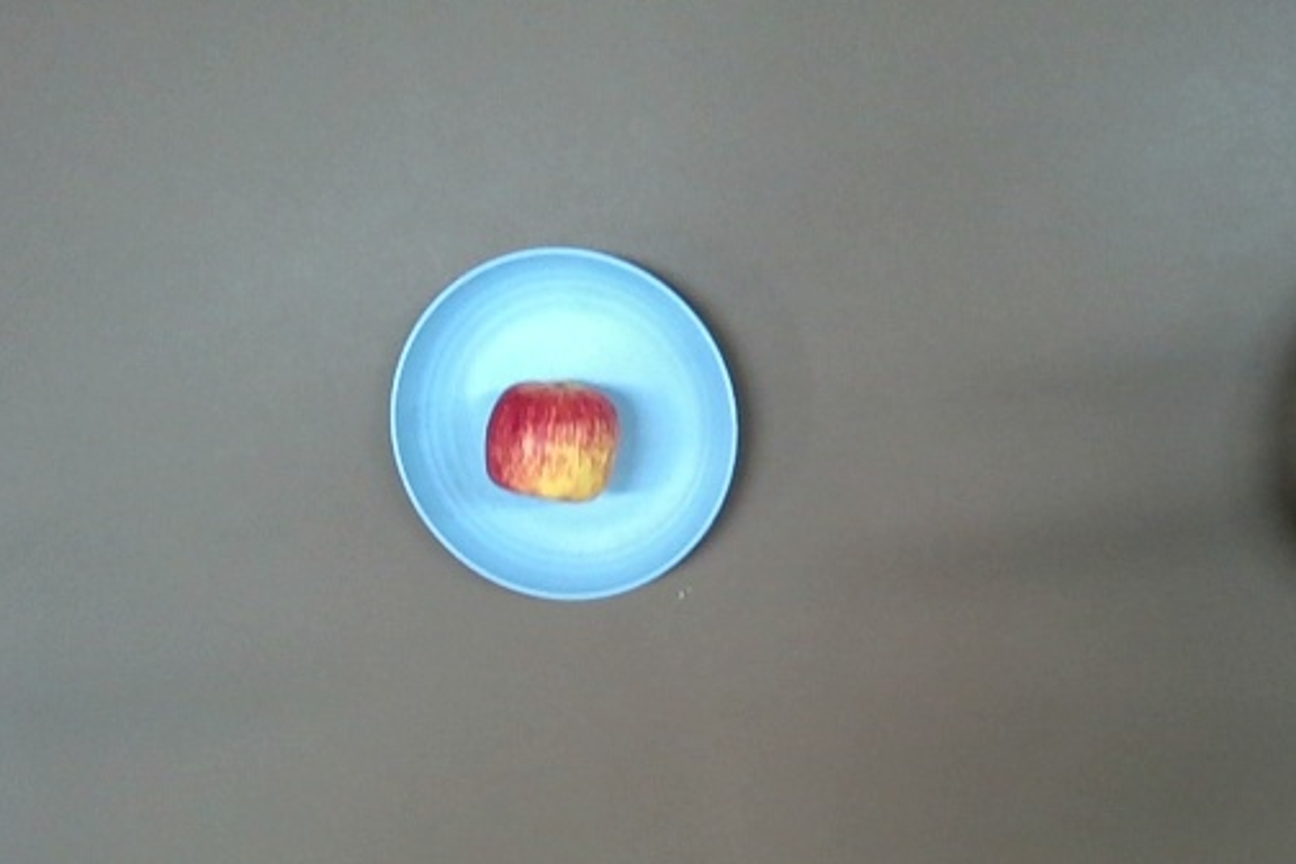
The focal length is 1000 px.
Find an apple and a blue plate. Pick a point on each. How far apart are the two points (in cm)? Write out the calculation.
Apple: pixel (554, 430), depth ≈ 51.6 cm
Blue plate: pixel (541, 315), depth ≈ 56.7 cm
Difference across the image ≈ 7.5 cm
Depth difference = 56.7 - 51.6 = 5.1 cm
Total distance = √(difference across the image² + depth difference²) = √(7.5² + 5.1²) = 9.1 cm
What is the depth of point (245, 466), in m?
0.605
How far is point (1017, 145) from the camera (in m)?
0.535
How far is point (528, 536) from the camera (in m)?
0.596
